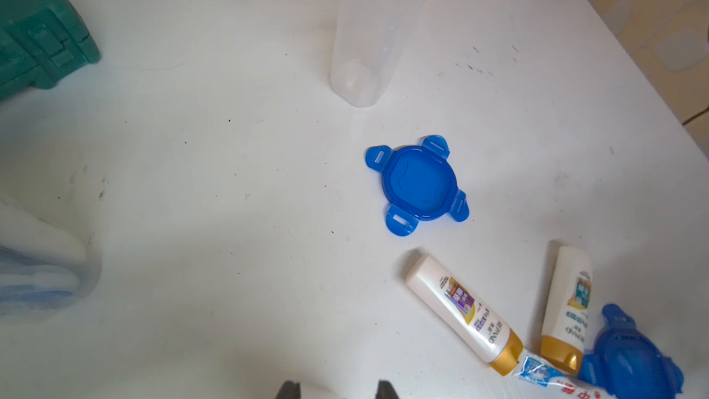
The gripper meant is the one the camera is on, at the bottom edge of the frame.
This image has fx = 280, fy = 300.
Q: What's the along-axis gap between the gripper tips and the blue lid near (422, 191)?
A: 22.8 centimetres
Q: Horizontally speaking, is the blue lid near (422, 191) right of the tool tip? Answer yes or no.
A: Yes
